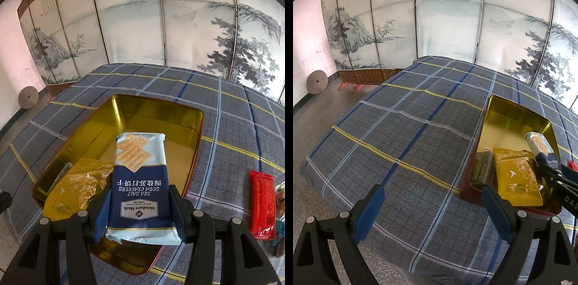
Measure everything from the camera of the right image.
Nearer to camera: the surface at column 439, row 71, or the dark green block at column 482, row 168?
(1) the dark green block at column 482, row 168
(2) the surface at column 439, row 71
(1) the dark green block at column 482, row 168
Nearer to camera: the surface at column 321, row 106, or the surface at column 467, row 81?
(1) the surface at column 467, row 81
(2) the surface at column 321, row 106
(1) the surface at column 467, row 81
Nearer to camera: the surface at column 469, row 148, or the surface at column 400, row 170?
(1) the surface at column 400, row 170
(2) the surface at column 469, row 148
(1) the surface at column 400, row 170
